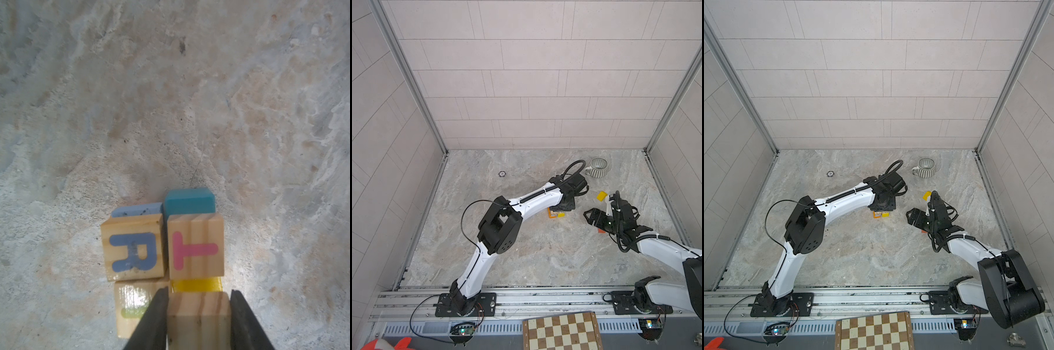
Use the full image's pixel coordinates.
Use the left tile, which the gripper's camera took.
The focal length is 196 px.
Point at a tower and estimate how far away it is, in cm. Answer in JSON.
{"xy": [135, 254], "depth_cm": 10.1}
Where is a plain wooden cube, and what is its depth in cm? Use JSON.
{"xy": [198, 321], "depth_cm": 7.8}
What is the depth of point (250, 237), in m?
0.151
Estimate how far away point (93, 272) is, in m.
0.147
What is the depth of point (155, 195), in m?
0.143
